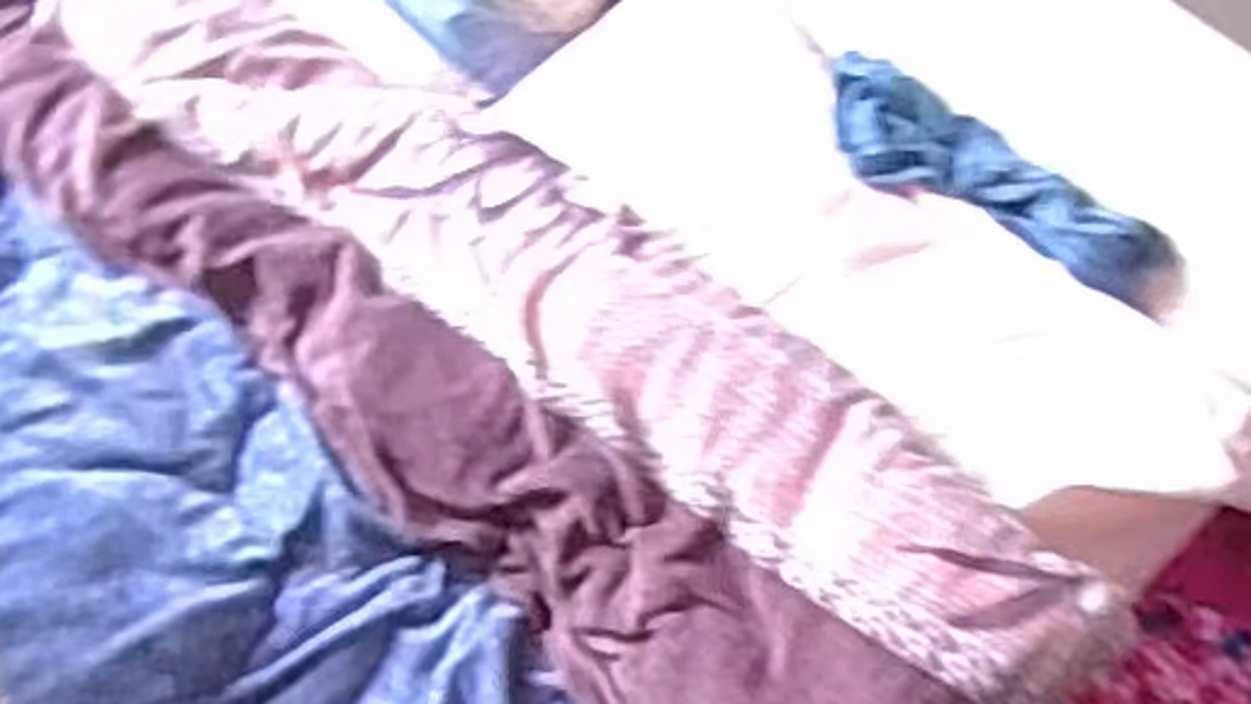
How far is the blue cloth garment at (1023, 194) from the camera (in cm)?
112.1
